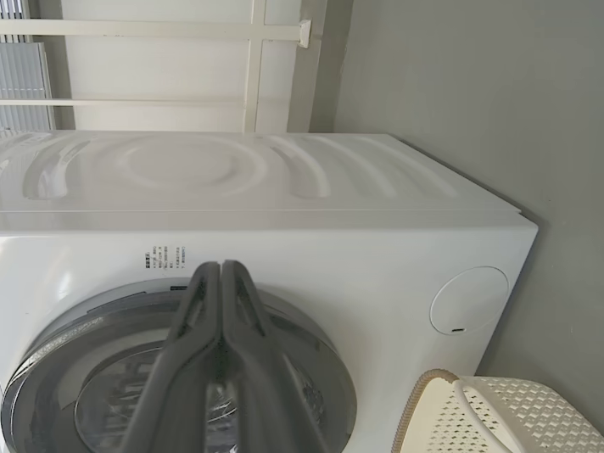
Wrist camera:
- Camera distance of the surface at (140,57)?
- 101.3 centimeters
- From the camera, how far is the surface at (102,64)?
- 99.3 centimeters
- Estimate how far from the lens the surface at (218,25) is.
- 101.4 centimeters
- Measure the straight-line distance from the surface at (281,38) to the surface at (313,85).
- 14.9 centimeters
